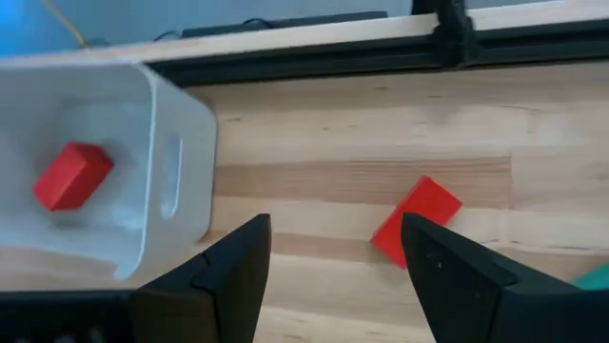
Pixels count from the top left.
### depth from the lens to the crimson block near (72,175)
about 10.6 in

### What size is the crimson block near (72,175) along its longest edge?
about 2.7 in

